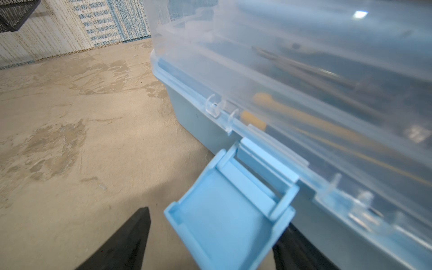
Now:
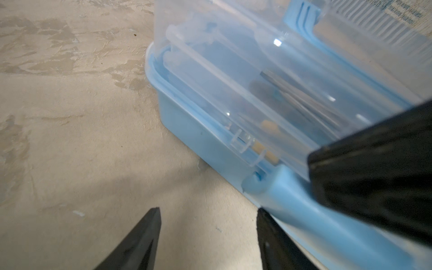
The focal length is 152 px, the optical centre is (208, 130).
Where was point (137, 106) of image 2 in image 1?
[160, 109]
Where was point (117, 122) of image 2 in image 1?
[143, 121]
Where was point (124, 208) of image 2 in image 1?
[135, 187]
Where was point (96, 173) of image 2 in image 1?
[121, 158]
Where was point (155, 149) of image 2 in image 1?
[169, 142]
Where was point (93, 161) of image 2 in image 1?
[121, 149]
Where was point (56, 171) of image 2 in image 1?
[96, 155]
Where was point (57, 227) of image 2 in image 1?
[87, 195]
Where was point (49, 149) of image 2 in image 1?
[96, 140]
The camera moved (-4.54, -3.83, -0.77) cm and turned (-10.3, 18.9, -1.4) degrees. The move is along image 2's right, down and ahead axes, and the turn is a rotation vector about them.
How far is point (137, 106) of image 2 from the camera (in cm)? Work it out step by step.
Match in image 1: (160, 109)
Lens distortion: small
With the camera's turn undone = (160, 109) rotated by (10.3, -18.9, 1.4) degrees = (92, 71)
Parallax in x = 92 - 137 = -45 px
Pixels from centre = 92 - 208 = -116 px
Depth = (focal length * move right - pixels from centre * move ahead) / parallax = (152 * (-4.54) - (-116) * (-0.77)) / (-45) = (-690.08 - 89.32) / (-45) = -779.4 / (-45) = 17.3 cm
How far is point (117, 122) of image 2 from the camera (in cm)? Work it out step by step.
Match in image 1: (143, 121)
Lens distortion: small
With the camera's turn undone = (143, 121) rotated by (10.3, -18.9, 1.4) degrees = (68, 84)
Parallax in x = 68 - 117 = -49 px
Pixels from centre = 68 - 208 = -140 px
Depth = (focal length * move right - pixels from centre * move ahead) / parallax = (152 * (-4.54) - (-140) * (-0.77)) / (-49) = (-690.08 - 107.8) / (-49) = -797.88 / (-49) = 16.3 cm
